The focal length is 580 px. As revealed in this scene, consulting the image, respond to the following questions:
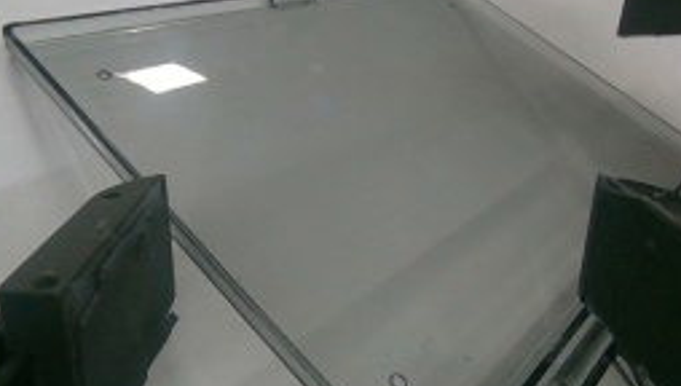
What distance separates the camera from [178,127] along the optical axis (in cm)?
13.9

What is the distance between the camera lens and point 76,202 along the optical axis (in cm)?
11.6

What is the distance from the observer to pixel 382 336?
141mm

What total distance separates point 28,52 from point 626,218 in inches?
4.72

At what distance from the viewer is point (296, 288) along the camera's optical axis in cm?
13.5

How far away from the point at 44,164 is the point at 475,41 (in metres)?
0.18

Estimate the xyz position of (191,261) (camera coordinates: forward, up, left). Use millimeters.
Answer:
(122, -15, 32)

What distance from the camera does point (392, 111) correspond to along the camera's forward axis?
18.8cm

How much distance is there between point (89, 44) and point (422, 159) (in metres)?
0.10

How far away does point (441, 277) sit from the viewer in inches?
6.38

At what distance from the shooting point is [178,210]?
128mm

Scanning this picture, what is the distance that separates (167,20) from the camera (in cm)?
15.5

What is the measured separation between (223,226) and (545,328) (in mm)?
102

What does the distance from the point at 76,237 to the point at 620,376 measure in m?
0.17

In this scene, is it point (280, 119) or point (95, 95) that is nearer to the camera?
point (95, 95)

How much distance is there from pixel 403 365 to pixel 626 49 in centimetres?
27.6

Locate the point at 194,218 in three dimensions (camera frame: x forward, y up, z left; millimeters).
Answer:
(129, -6, 33)

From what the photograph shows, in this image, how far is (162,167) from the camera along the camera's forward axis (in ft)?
0.43

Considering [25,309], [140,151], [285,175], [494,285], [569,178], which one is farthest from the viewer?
[569,178]

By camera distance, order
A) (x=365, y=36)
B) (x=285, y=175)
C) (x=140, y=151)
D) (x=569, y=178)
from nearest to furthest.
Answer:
(x=140, y=151) < (x=285, y=175) < (x=365, y=36) < (x=569, y=178)

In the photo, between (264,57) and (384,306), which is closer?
(384,306)

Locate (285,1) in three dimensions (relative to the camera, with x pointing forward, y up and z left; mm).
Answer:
(187, 62, 18)
